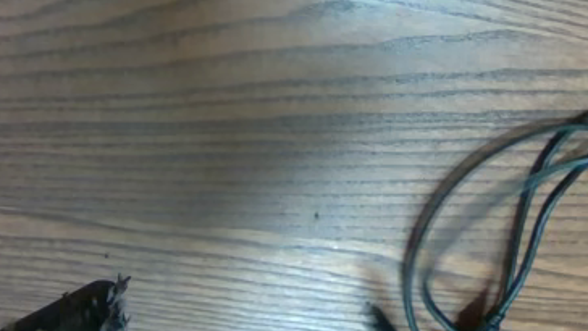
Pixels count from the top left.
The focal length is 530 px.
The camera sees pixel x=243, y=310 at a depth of 288 millimeters.
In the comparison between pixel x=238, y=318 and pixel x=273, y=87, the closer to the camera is pixel x=273, y=87.
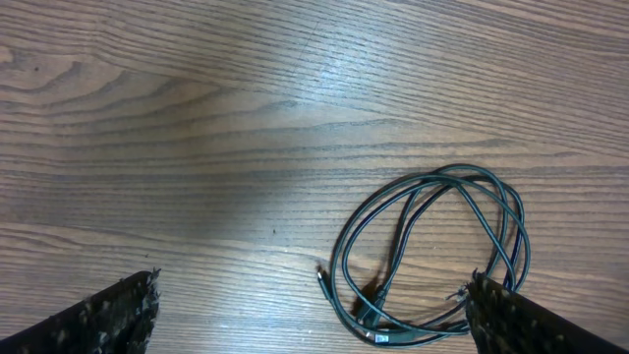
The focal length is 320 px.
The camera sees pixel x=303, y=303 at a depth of 288 millimeters.
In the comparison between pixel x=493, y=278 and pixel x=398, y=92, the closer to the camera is pixel x=398, y=92.
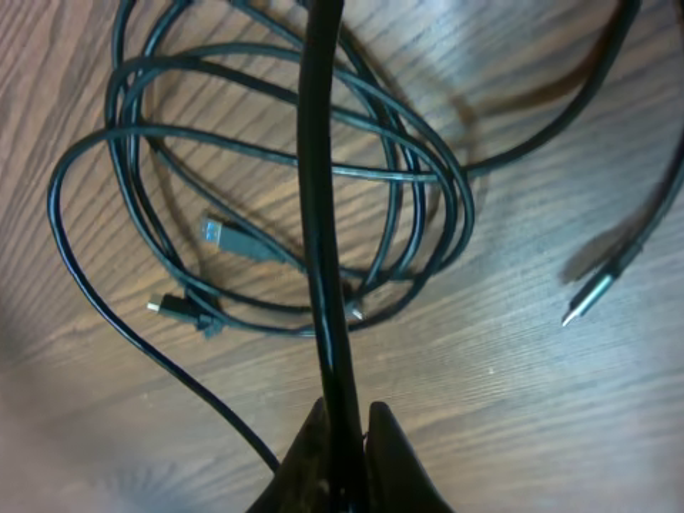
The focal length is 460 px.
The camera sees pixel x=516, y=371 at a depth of 236 millimeters.
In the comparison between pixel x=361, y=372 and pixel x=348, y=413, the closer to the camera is pixel x=348, y=413.
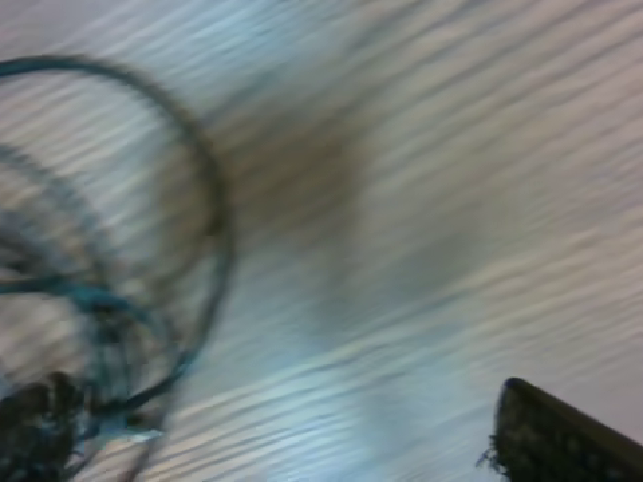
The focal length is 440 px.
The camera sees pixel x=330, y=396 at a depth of 216 millimeters.
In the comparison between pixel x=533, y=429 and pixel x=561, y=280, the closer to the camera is pixel x=533, y=429.
